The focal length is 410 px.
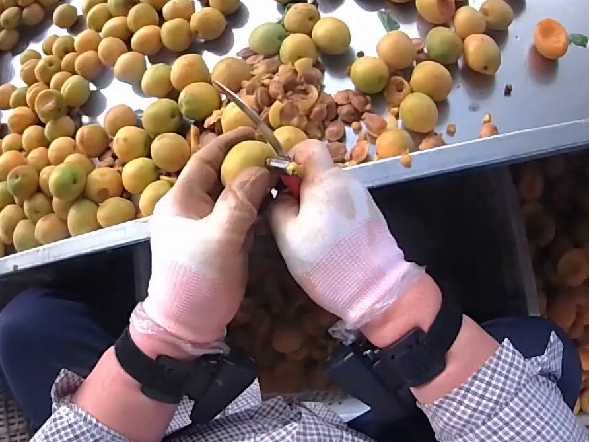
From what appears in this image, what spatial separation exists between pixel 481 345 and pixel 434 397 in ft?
0.16

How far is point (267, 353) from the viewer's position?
66.9 cm

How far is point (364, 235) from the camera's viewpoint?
0.848 ft

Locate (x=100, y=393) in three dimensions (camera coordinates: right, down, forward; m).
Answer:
(-0.136, 0.124, 0.248)

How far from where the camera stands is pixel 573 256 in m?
0.52

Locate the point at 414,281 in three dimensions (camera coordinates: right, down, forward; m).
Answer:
(0.080, 0.039, 0.259)

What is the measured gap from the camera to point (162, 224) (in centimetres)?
26.1

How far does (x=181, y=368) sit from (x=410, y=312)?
161mm

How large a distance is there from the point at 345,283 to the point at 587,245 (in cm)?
48.7

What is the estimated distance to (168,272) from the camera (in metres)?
0.26

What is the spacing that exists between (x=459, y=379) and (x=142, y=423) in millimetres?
229

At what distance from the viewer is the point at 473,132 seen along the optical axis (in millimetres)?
403

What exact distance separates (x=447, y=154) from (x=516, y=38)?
21.5 cm

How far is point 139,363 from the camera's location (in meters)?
0.26

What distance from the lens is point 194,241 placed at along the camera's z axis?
252 millimetres

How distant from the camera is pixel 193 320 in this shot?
25.5 cm

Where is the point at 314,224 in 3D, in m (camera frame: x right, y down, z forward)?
(0.013, 0.002, 0.255)
